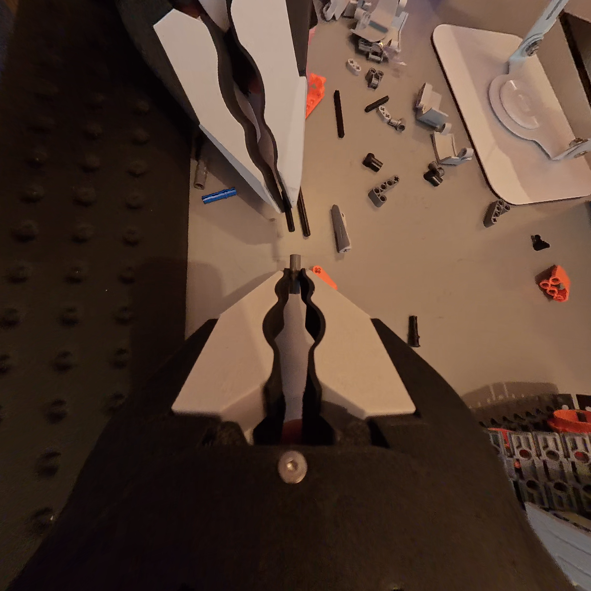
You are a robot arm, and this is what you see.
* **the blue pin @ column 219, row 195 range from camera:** 6.8 in
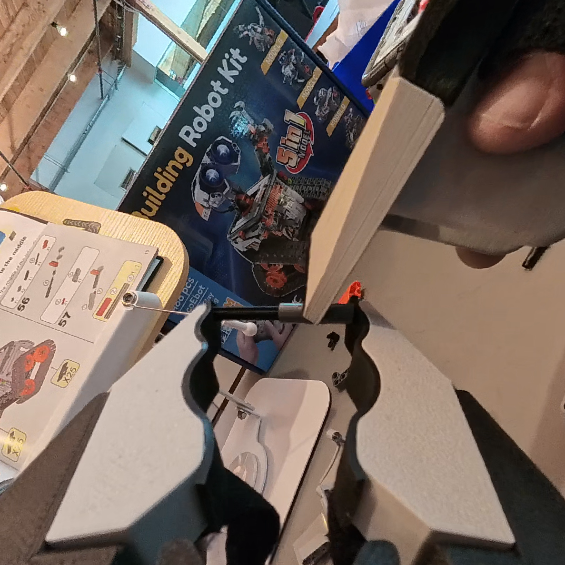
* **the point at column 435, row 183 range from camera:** 4.1 in
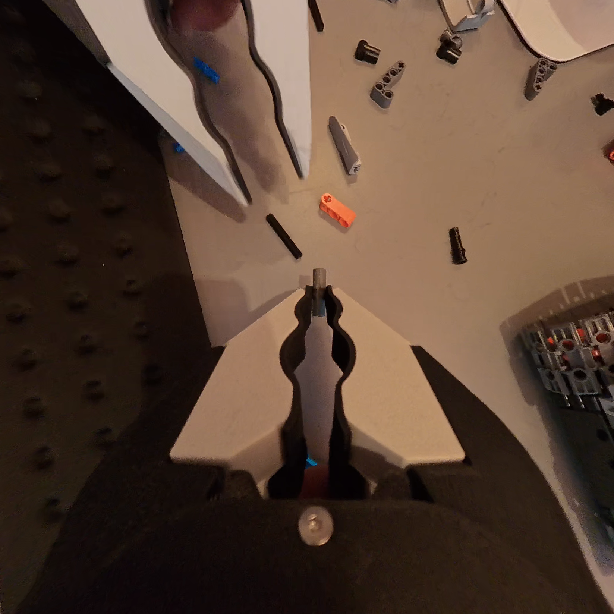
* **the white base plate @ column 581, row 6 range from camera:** 9.6 in
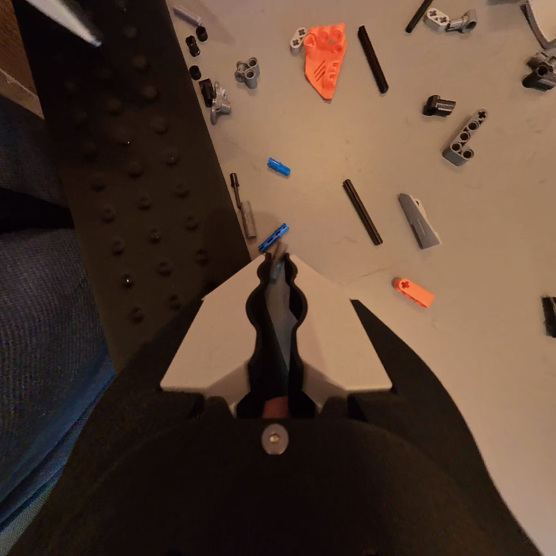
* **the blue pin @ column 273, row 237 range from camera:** 6.0 in
